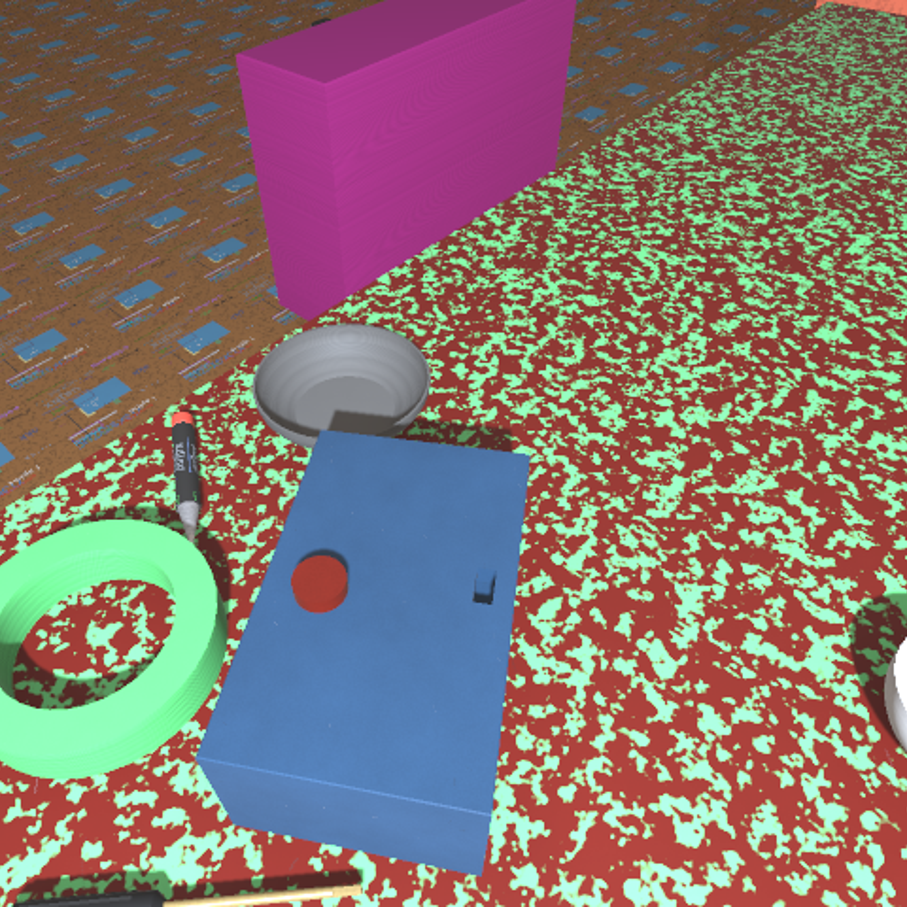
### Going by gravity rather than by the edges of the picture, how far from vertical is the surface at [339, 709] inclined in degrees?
Roughly 90 degrees

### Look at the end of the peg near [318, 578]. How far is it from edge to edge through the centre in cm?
Roughly 2.0 centimeters

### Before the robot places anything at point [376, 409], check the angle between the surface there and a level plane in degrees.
Roughly 0 degrees

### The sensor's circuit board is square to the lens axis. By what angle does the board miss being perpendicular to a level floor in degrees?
Roughly 46 degrees

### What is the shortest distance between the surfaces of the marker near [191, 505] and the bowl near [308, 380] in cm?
Roughly 3.9 centimeters

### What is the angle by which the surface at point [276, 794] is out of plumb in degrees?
Roughly 0 degrees

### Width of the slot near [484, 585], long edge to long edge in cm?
Roughly 0.7 centimeters

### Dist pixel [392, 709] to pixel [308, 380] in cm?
Roughly 24.3 centimeters

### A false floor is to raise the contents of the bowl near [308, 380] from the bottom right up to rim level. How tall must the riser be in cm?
Roughly 2.3 centimeters

